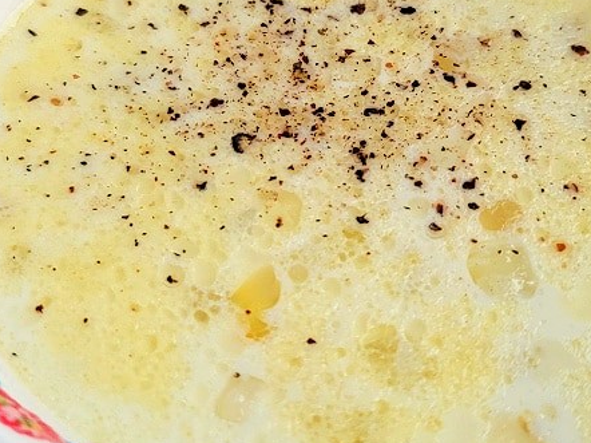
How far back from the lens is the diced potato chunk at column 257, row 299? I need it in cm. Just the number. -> 29.6
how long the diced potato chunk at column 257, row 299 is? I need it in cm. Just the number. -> 1.3
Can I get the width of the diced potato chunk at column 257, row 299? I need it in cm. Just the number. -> 0.8
